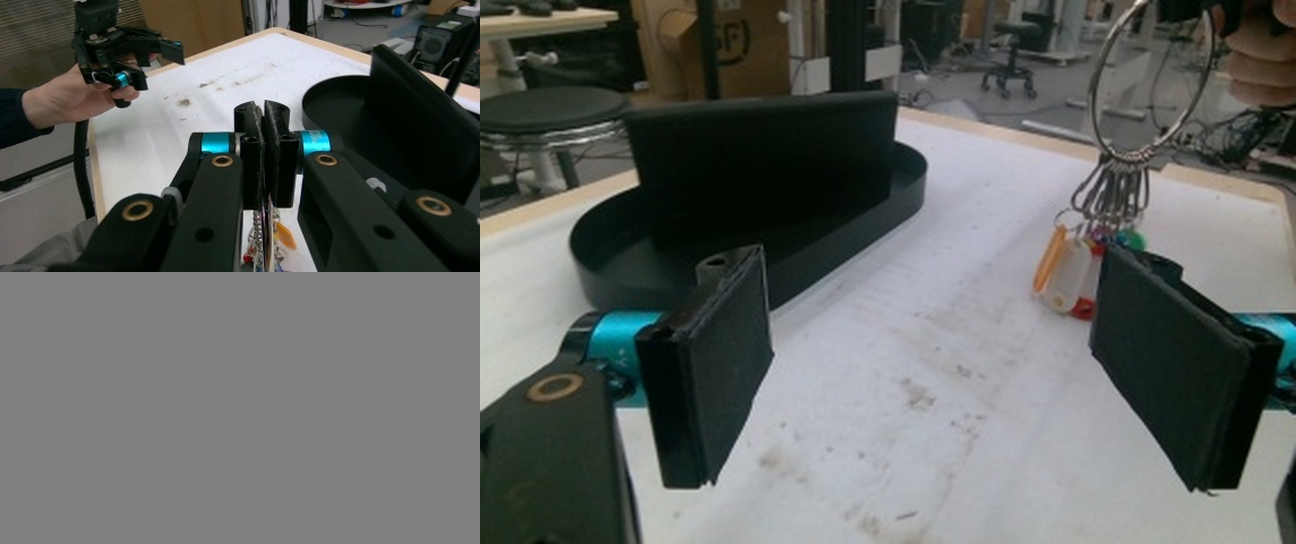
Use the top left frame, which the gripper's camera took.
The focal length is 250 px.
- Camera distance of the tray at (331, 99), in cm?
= 40
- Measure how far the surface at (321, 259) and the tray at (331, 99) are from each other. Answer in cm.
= 37
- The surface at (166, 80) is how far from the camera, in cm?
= 56
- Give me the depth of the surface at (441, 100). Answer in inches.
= 9
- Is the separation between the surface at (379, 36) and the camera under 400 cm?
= yes
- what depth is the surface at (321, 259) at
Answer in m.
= 0.07
